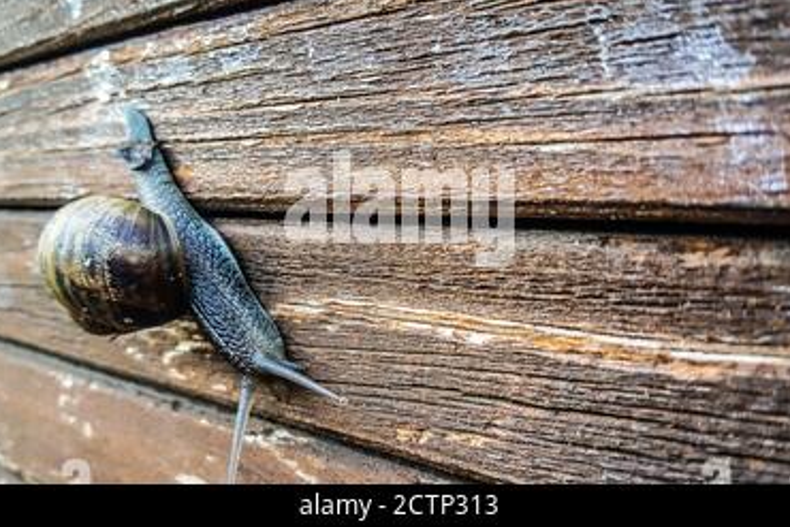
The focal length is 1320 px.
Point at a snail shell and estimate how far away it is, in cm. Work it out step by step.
Location: (114, 265)
Endpoints: (48, 225), (186, 310)
Size in the image = sqrt((186 - 48)**2 + (310 - 225)**2) = 162 px
True size ~ 3.1 cm
Depth = focal length * true size / size in the image = 1320 * 3.1 / 162 = 25.3 cm
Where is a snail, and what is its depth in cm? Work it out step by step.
Location: (163, 274)
Endpoints: (77, 201), (338, 397)
Size in the image = sqrt((338 - 77)**2 + (397 - 201)**2) = 326 px
True size ~ 6.2 cm
Depth = focal length * true size / size in the image = 1320 * 6.2 / 326 = 25.1 cm
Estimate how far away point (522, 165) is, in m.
0.217
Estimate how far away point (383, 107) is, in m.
0.232
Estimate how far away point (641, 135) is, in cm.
20.4
